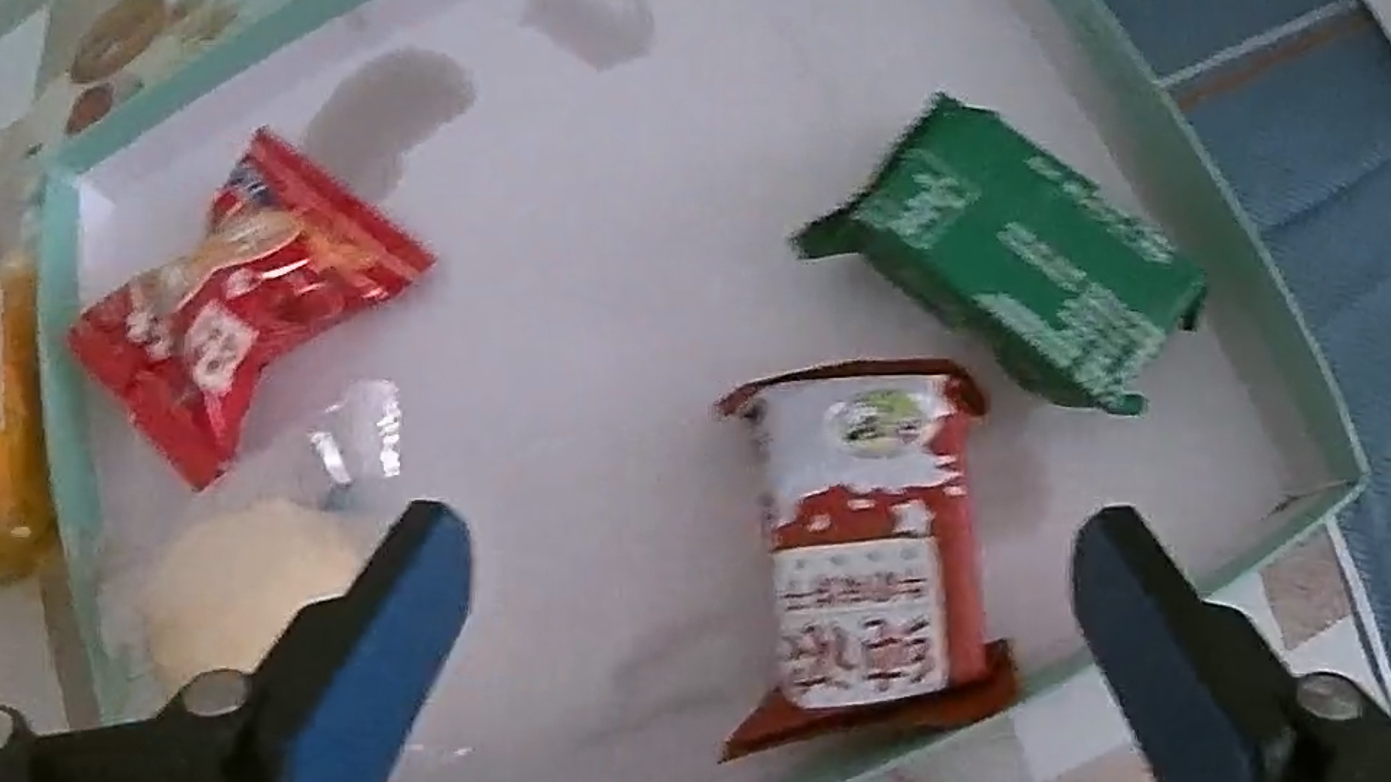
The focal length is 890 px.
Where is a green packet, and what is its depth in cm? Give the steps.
Location: (968, 217)
Edge pixels: (877, 172), (1164, 341)
Size in pixels = √((1164 − 877)² + (341 − 172)²) = 333 px
True size ≈ 7.0 cm
Distance from the camera = focal length × true size / size in pixels = 890 × 7.0 / 333 = 18.7 cm
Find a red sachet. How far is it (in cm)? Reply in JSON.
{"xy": [293, 257], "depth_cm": 18.9}
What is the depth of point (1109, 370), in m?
0.166
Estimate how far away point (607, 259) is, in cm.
21.4
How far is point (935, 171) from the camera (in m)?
0.185
